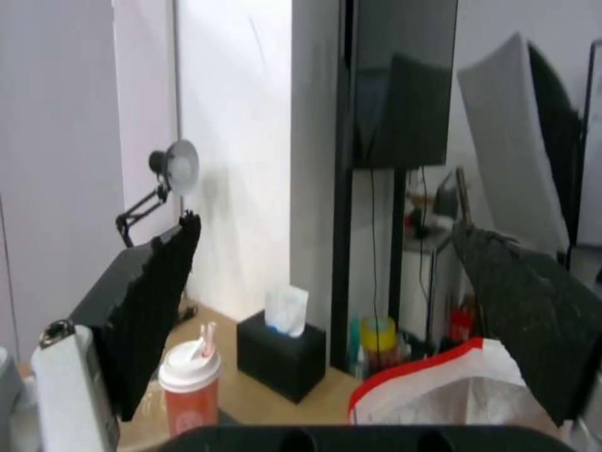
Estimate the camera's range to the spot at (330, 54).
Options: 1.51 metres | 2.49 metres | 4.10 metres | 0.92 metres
0.92 metres
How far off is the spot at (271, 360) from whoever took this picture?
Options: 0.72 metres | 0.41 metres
0.72 metres
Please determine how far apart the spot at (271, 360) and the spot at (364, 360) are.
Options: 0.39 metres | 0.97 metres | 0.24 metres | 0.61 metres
0.39 metres
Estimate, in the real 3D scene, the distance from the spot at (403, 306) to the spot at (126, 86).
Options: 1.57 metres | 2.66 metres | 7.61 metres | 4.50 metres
1.57 metres
